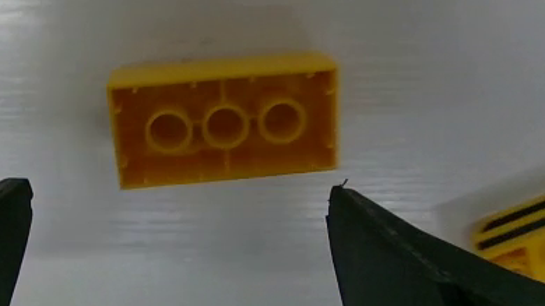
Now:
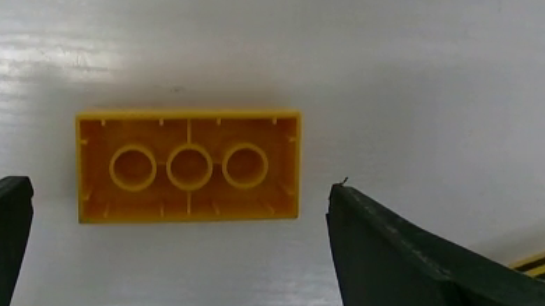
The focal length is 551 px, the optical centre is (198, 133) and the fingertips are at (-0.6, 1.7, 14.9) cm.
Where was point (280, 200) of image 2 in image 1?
[319, 153]
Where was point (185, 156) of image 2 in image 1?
[220, 116]
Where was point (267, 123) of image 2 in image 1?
[303, 77]
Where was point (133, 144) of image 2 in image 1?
[167, 108]
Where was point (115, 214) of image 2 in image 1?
[154, 179]
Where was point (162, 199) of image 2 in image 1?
[200, 160]
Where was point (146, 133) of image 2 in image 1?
[179, 95]
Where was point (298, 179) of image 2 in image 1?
[336, 131]
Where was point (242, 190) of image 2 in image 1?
[280, 145]
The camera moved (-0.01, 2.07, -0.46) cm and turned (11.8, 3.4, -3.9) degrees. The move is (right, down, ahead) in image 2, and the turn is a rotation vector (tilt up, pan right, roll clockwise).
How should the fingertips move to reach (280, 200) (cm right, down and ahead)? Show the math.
Match in image 1: (319, 153)
Lens distortion: small
Without the rotation = (319, 153) rotated by (-11.8, -3.4, 3.9) degrees = (283, 276)
Shift in y = 276 - 200 = 76 px
Pixels from centre = 276 - 133 = 143 px
Depth = (focal length × move down - pixels from centre × move ahead) / shift = (551 × 2.07 - 143 × (-0.46)) / 76 = (1140.57 - (-65.78)) / 76 = 1206.35 / 76 = 15.9 cm
Right of the camera = (x - centre x) × depth / focal length = (280 - 198) × 15.9 / 551 = 2.4 cm
Down from the camera = (y - centre y) × depth / focal length = (200 - 133) × 15.9 / 551 = 1.9 cm
From the fingertips = (right, down, depth) - fingertips = (2.4, 1.9, 15.9) - (-0.6, 1.7, 14.9) = (3.0, 0.2, 1.0) cm
Between the fingers? maybe
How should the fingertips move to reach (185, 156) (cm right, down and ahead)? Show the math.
Match in image 1: (220, 116)
Lens distortion: small
Without the rotation = (220, 116) rotated by (-11.8, -3.4, 3.9) degrees = (184, 231)
Shift in y = 231 - 156 = 75 px
Pixels from centre = 231 - 133 = 98 px
Depth = (focal length × move down - pixels from centre × move ahead) / shift = (551 × 2.07 - 98 × (-0.46)) / 75 = (1140.57 - (-45.08)) / 75 = 1185.65 / 75 = 15.8 cm
Right of the camera = (x - centre x) × depth / focal length = (185 - 198) × 15.8 / 551 = -0.4 cm
Down from the camera = (y - centre y) × depth / focal length = (156 - 133) × 15.8 / 551 = 0.7 cm
From the fingertips = (right, down, depth) - fingertips = (-0.4, 0.7, 15.8) - (-0.6, 1.7, 14.9) = (0.2, -1.0, 0.9) cm
Between the fingers? maybe
